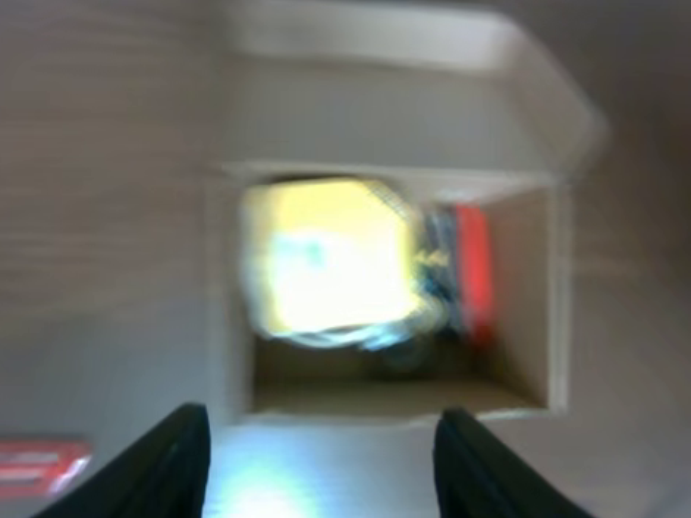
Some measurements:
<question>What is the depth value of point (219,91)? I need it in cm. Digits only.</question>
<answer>35.0</answer>
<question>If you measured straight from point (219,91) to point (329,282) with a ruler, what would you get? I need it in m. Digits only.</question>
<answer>0.182</answer>
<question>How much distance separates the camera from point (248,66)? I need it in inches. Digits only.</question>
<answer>13.9</answer>
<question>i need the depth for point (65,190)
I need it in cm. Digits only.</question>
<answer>32.8</answer>
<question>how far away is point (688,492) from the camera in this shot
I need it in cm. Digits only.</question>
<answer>41.2</answer>
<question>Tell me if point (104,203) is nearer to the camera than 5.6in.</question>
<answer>No.</answer>
